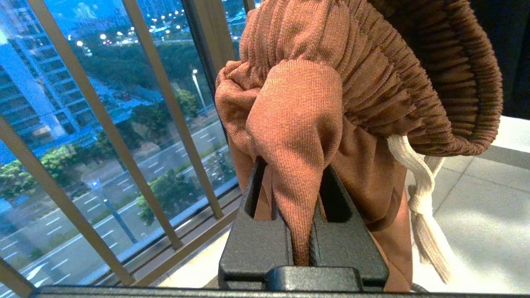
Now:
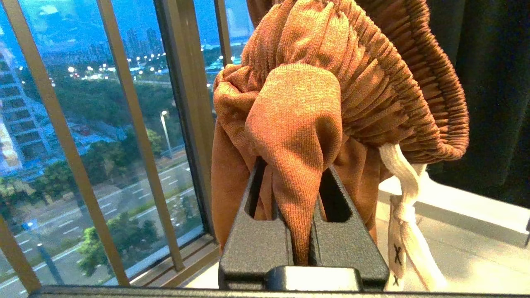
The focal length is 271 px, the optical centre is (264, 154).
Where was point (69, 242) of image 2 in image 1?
[129, 197]
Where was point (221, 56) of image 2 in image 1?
[243, 6]
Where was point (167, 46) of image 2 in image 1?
[189, 1]
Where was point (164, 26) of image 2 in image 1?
out of view
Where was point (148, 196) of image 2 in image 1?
[190, 154]
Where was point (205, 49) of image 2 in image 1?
out of view
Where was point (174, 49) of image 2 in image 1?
[197, 2]
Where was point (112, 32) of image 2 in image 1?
out of view
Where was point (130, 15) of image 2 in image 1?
out of view
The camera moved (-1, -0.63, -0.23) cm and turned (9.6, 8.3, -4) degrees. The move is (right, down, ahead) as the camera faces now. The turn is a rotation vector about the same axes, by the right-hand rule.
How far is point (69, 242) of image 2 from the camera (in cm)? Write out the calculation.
In image 1: (129, 197)
Lens distortion: small
With the camera's turn undone = (129, 197) rotated by (-9.6, -8.3, 4) degrees = (64, 239)
Shift in x = 64 - 69 = -5 px, too small to triangulate
Estimated depth ≈ 54.4 cm
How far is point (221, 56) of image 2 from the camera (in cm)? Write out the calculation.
In image 1: (243, 6)
Lens distortion: small
With the camera's turn undone = (243, 6) rotated by (-9.6, -8.3, 4) degrees = (214, 56)
Shift in x = 214 - 221 = -7 px, too small to triangulate
Estimated depth ≈ 74.3 cm
